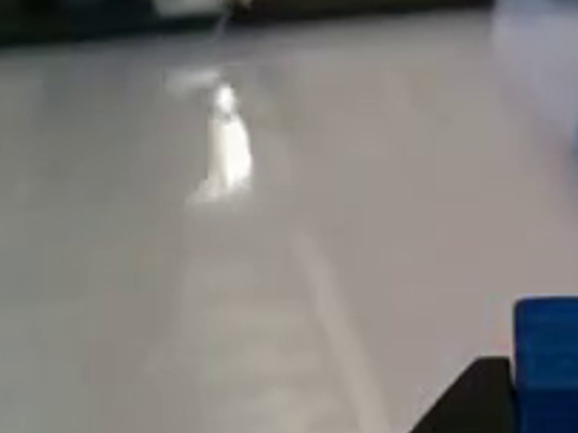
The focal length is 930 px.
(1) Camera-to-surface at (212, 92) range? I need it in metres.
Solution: 0.483
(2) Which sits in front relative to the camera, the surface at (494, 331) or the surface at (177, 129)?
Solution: surface at (494, 331)
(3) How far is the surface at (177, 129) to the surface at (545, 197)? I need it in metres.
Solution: 0.179
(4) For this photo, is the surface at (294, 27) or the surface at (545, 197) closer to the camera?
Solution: surface at (545, 197)
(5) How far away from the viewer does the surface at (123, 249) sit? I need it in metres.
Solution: 0.415
